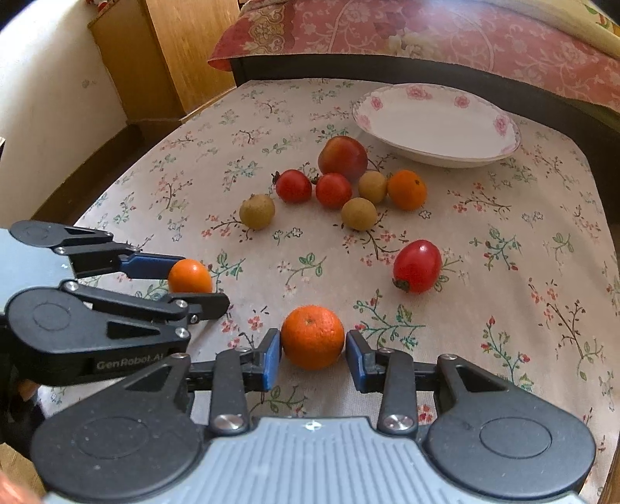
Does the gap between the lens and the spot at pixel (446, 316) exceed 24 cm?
No
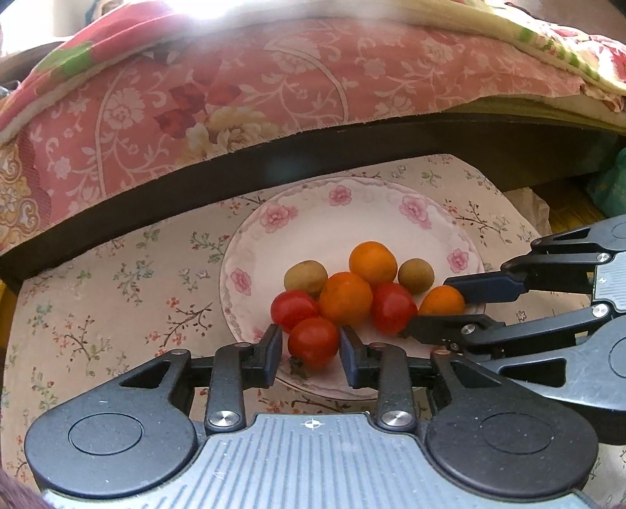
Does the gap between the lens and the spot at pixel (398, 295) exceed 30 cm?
No
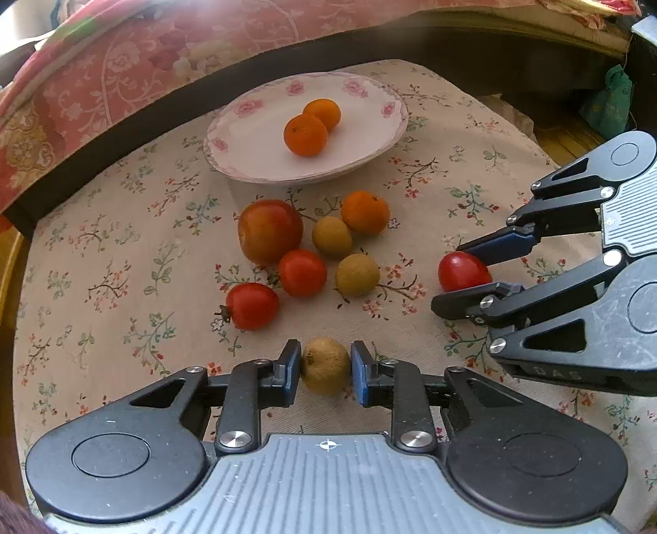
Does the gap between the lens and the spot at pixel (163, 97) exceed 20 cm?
Yes
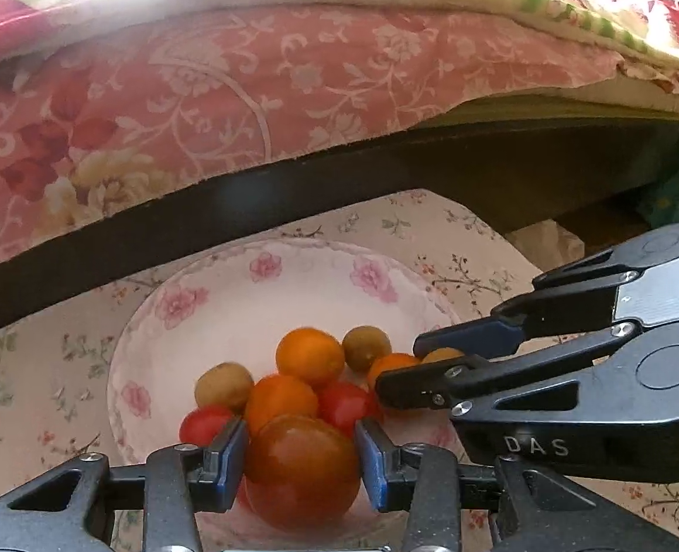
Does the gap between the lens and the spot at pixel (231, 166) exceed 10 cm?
Yes
